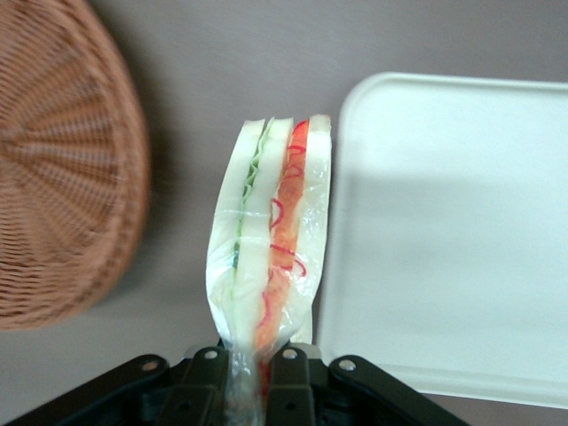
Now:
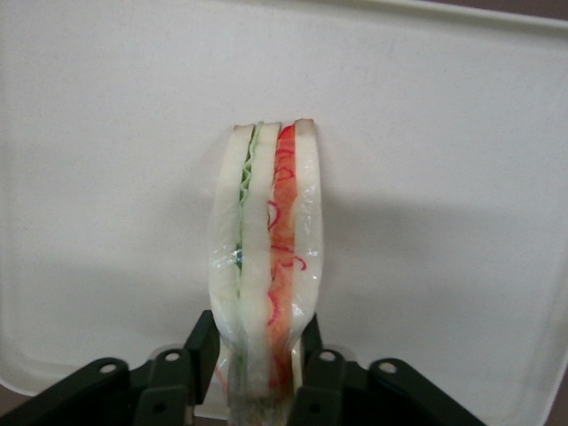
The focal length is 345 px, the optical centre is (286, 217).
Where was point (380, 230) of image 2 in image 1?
out of view
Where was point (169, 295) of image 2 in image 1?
[461, 310]
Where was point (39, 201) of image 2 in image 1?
[372, 247]
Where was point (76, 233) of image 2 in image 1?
[397, 268]
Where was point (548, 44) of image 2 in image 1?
out of view
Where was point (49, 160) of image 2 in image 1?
[385, 217]
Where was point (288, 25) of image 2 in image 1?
out of view
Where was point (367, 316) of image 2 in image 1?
out of view
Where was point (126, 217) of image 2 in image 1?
[437, 256]
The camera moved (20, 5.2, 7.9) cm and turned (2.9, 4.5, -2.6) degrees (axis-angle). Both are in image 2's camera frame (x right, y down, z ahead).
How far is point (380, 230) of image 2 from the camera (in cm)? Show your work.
In image 1: out of view, so can't triangulate
Depth by eye ≈ 21.1 cm
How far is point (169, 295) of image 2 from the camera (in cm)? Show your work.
In image 1: (461, 310)
Lens distortion: small
With the camera's turn undone = (461, 310) rotated by (-2.9, -4.5, 2.6) degrees = (426, 332)
Parallax in x = 426 − 169 = 257 px
Pixels from centre = 426 − 286 = 140 px
Depth = (focal length × move right − pixels from centre × move ahead) / parallax = (345 × 20 − 140 × 7.9) / 257 = (6900 − 1106) / 257 = 5794 / 257 = 22.5 cm
